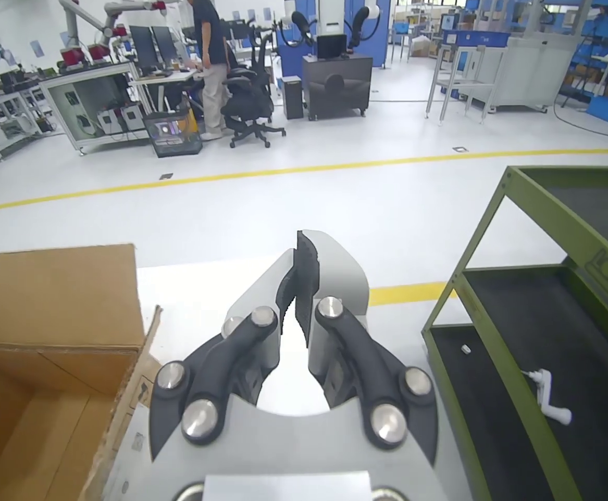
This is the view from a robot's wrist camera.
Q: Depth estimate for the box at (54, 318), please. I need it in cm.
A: The box at (54, 318) sits about 27.1 centimeters away.
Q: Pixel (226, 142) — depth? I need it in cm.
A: I'd estimate 295.7 centimeters.
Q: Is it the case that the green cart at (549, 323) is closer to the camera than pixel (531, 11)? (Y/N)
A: Y
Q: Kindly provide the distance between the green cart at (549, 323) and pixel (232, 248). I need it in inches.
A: It's about 58.3 inches.
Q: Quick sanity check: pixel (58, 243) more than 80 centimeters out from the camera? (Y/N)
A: Y
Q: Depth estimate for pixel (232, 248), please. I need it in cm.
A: It's roughly 158.7 centimeters from the lens.
